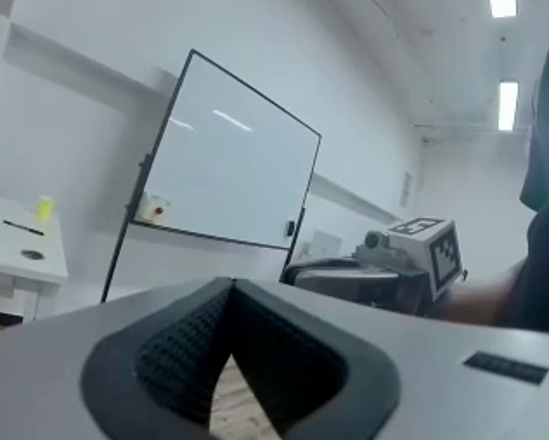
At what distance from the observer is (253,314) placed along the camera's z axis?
0.11 m

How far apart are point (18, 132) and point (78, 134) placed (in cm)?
29.6

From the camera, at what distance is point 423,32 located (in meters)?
2.26

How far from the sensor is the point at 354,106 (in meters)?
2.59

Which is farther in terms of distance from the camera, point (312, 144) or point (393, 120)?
point (393, 120)

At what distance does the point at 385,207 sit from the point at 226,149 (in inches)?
121.97

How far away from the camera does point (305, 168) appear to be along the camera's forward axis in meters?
1.89

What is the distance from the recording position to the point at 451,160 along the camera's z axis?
455.0 cm

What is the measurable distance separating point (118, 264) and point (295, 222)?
1.21 m

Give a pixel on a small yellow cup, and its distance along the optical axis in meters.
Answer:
(44, 210), 0.763 meters

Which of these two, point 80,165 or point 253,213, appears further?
point 253,213

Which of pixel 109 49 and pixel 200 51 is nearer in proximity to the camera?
pixel 109 49

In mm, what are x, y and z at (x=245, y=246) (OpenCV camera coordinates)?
(-226, 213, 2059)

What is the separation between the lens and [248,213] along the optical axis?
62.14 inches

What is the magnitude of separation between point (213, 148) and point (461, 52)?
126.04 inches

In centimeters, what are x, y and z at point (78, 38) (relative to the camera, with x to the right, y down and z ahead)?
(-84.9, -76.0, 74.8)

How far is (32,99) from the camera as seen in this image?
0.79 metres

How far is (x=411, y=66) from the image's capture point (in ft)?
9.26

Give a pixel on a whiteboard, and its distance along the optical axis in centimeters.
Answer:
(220, 151), 131.4 centimeters
